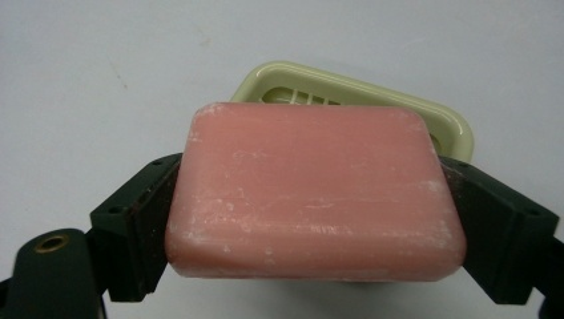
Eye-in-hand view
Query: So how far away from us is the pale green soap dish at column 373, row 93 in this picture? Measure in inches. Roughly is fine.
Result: Depth: 6 in.
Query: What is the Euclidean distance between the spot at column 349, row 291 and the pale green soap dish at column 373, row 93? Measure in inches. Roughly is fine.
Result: They're about 4 in apart.
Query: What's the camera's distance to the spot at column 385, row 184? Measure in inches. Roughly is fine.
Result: The spot at column 385, row 184 sits about 3 in away.
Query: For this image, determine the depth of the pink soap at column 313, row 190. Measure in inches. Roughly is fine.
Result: The camera is 3 in from the pink soap at column 313, row 190.
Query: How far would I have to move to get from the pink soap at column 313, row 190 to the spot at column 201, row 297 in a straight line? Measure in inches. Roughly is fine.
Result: Roughly 4 in in a straight line.
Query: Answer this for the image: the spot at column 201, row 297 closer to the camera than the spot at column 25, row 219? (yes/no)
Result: Yes.
